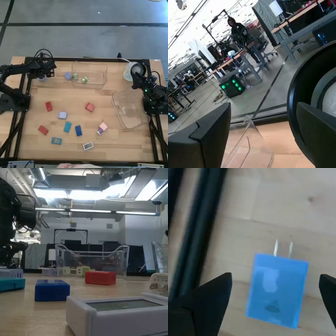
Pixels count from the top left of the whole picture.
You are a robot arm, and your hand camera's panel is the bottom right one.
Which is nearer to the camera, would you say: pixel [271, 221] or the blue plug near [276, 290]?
the blue plug near [276, 290]
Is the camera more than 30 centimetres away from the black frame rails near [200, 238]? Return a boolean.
false
